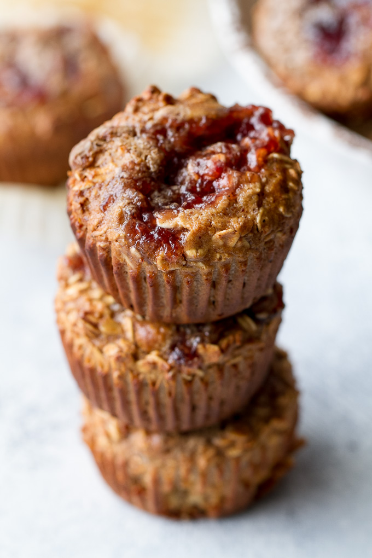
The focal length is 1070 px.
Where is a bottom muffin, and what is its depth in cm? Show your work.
Pixel: (201, 454)
Opposite edges: (104, 478), (293, 433)
Apparent size = √((293 − 104)² + (478 − 433)²) = 194 px
Actual size ≈ 6.7 cm
Distance from the camera = focal length × actual size / apparent size = 1070 × 6.7 / 194 = 37.0 cm
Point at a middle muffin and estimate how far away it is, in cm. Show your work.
Pixel: (186, 205)
Opposite edges: (87, 259), (290, 147)
Apparent size = √((290 − 87)² + (259 − 147)²) = 232 px
Actual size ≈ 6.6 cm
Distance from the camera = focal length × actual size / apparent size = 1070 × 6.6 / 232 = 30.4 cm
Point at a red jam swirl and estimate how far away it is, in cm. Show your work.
Pixel: (201, 170)
Opposite edges: (127, 237), (268, 110)
Apparent size = √((268 − 127)² + (237 − 110)²) = 190 px
Actual size ≈ 5.5 cm
Distance from the camera = focal length × actual size / apparent size = 1070 × 5.5 / 190 = 31.0 cm
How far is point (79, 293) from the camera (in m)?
0.341
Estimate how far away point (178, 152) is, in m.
0.313
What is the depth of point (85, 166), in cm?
31.2
